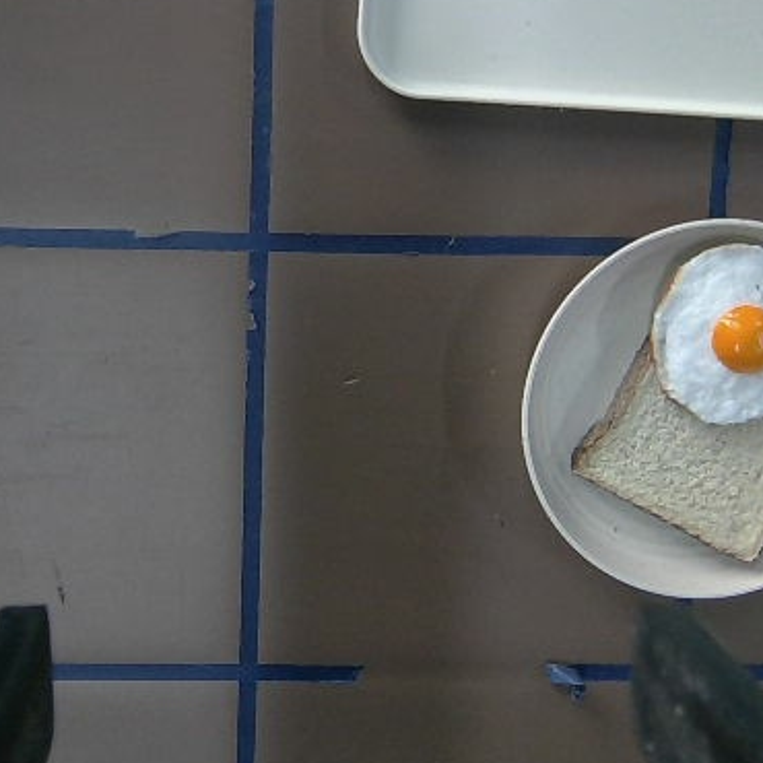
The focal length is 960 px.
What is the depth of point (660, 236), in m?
0.47
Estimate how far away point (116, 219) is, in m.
0.49
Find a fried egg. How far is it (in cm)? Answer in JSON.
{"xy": [741, 322], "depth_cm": 47.5}
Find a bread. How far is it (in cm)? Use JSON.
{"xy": [718, 479], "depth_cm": 49.8}
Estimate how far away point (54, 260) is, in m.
0.49
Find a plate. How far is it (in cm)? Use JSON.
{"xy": [594, 333], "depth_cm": 50.0}
